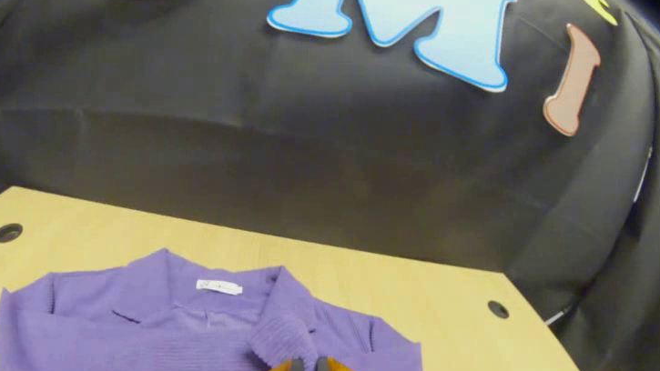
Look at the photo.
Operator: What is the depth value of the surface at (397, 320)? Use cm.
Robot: Depth: 34.3 centimetres.
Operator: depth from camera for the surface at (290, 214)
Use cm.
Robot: 46.8 centimetres, roughly.
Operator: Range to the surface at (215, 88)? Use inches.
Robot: 14.9 inches, roughly.
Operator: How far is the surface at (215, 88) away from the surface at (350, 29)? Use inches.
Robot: Best guess: 8.5 inches.
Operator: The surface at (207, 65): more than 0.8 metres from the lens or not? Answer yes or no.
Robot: no
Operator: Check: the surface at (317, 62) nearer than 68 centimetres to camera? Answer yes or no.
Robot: yes
